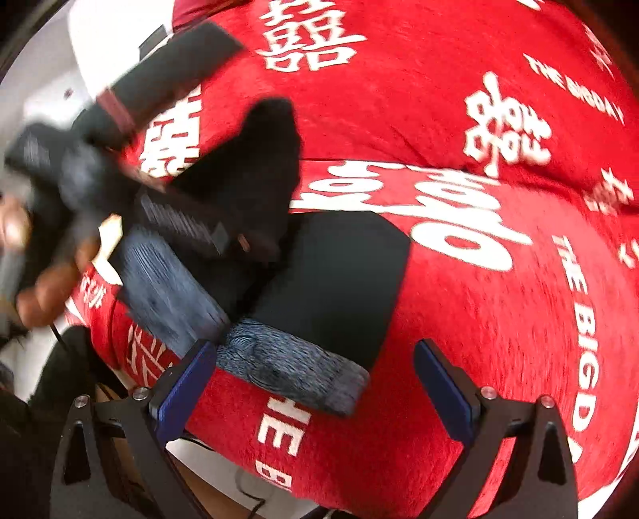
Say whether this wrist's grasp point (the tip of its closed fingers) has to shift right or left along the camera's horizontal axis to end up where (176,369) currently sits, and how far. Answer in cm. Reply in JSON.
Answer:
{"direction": "left", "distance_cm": 5.6}

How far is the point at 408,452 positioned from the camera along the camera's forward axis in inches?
4.93

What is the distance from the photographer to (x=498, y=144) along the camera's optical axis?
28.6 cm

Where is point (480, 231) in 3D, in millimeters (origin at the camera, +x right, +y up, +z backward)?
(193, 45, -235)

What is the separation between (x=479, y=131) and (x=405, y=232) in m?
0.26

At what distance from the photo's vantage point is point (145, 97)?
0.203 feet

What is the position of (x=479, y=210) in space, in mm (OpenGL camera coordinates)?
(219, 81, -266)

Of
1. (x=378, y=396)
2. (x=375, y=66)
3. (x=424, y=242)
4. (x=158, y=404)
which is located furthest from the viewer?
(x=375, y=66)

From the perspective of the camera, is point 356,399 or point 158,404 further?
point 356,399

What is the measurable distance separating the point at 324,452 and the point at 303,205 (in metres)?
0.33

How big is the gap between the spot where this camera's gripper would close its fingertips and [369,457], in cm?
10.2

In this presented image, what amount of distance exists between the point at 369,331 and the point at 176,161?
28.50 inches

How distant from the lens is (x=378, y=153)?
413 mm

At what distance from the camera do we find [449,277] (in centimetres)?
20.4

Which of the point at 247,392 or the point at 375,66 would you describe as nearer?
the point at 247,392

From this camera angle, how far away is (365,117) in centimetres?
37.1

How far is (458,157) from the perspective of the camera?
0.35 m

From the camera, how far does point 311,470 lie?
0.461ft

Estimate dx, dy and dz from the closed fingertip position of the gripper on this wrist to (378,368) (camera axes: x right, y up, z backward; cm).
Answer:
(4.7, -3.7, -4.1)

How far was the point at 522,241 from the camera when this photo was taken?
20.6 cm

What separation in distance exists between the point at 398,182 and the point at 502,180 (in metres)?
0.21

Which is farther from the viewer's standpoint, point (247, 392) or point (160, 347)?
point (160, 347)

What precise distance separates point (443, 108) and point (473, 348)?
376 mm

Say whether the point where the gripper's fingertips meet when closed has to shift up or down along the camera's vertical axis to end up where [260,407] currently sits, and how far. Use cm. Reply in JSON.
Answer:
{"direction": "down", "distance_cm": 7.7}

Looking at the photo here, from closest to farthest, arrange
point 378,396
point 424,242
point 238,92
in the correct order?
point 378,396, point 424,242, point 238,92

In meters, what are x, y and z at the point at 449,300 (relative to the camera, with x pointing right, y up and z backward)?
(0.117, -0.025, -0.189)

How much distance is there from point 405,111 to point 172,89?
0.40m
